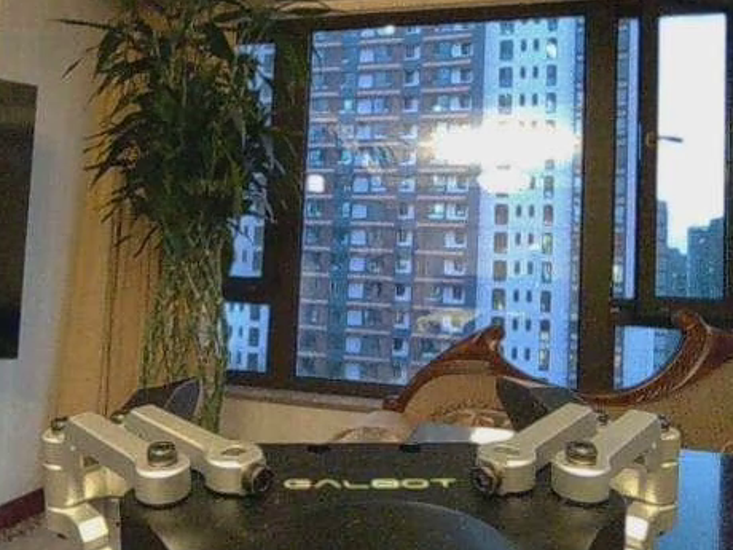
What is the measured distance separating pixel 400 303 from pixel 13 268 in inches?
54.75

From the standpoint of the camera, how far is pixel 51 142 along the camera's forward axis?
203.8 cm

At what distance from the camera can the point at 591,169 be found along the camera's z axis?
240.4cm

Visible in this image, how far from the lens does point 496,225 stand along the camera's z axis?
2458 millimetres

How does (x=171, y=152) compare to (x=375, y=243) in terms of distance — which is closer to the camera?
(x=171, y=152)

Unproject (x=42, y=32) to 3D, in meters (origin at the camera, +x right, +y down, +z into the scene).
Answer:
(-1.051, -0.786, 1.922)

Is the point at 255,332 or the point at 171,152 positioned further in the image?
the point at 255,332

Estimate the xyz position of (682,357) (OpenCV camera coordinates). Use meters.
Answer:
(0.868, 0.226, 1.812)

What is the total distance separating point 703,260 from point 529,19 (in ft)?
3.587

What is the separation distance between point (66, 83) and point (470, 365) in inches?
64.57

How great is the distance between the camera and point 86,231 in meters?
2.216

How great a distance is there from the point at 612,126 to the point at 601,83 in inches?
6.61

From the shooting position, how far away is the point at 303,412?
2470 millimetres

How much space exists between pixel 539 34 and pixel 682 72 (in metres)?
0.526

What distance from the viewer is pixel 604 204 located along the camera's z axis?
240.1 centimetres

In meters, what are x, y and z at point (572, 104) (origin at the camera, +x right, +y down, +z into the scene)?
(0.777, -0.648, 2.411)

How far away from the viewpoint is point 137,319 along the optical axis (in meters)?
2.288

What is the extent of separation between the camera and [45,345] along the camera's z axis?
2.126 m

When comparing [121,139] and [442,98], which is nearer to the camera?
[121,139]

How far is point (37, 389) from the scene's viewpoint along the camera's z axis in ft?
6.939

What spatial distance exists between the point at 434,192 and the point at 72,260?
1385mm
